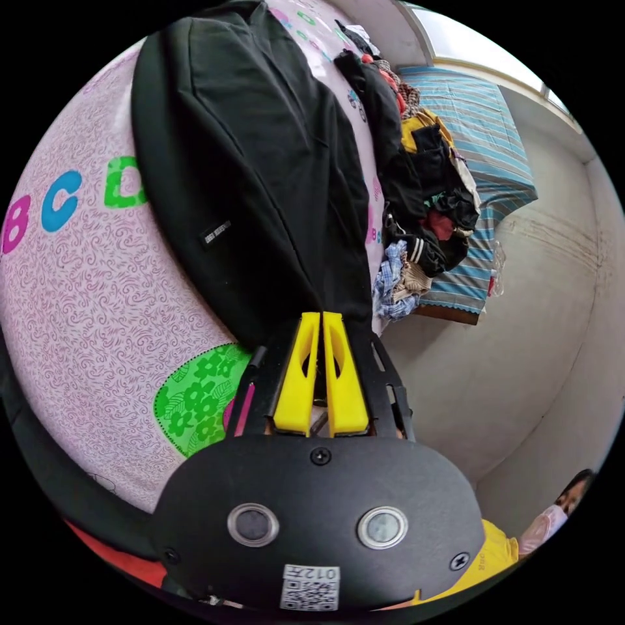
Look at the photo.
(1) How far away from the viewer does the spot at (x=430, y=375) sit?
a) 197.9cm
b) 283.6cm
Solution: a
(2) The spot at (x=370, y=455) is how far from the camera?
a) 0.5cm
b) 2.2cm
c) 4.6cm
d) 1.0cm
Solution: c
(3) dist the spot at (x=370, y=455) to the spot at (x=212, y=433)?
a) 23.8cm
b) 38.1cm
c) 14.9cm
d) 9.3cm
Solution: a
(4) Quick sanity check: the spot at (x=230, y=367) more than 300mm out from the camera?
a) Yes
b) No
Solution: b
